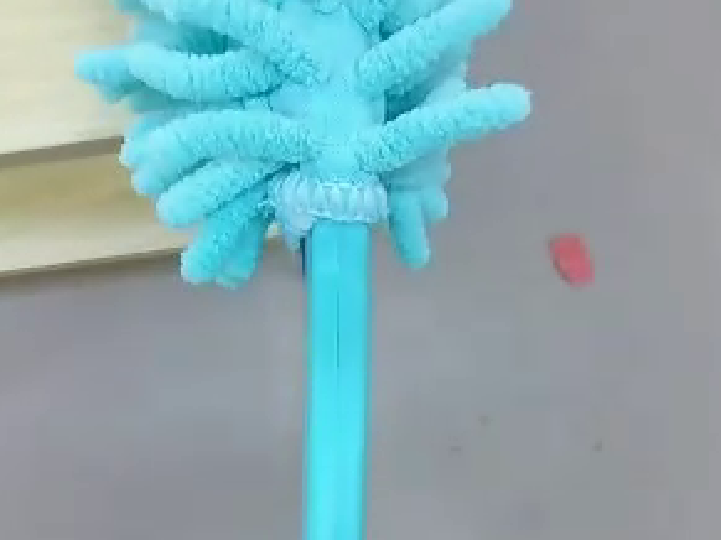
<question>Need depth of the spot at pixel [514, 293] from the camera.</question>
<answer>It's about 55.0 cm away.</answer>
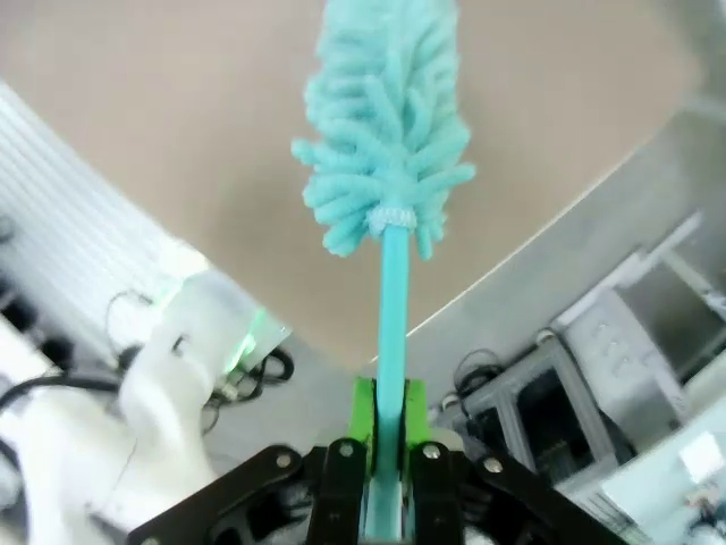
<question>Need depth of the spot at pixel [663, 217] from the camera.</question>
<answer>It's about 112.8 cm away.</answer>
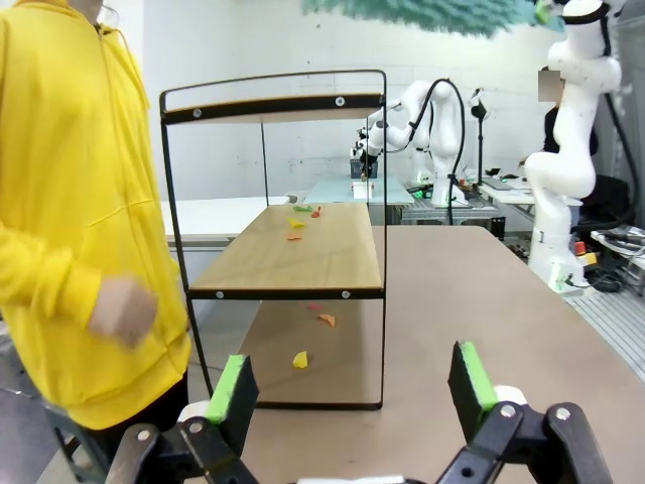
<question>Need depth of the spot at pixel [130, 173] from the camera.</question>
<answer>It's about 49.5 cm away.</answer>
